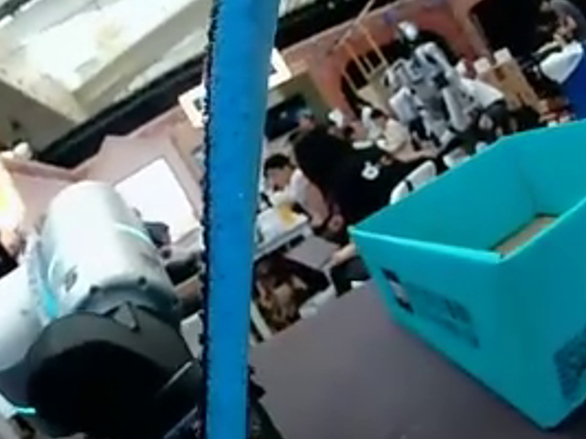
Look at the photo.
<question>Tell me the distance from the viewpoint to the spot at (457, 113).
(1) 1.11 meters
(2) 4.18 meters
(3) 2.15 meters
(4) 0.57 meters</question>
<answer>2</answer>
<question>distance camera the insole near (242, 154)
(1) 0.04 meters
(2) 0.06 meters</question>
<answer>2</answer>
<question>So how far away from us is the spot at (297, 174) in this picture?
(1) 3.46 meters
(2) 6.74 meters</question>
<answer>1</answer>
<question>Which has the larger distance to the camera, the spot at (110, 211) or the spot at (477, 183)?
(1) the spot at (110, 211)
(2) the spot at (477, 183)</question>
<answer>2</answer>
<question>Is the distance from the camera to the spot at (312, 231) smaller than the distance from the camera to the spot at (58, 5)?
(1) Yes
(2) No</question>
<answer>1</answer>
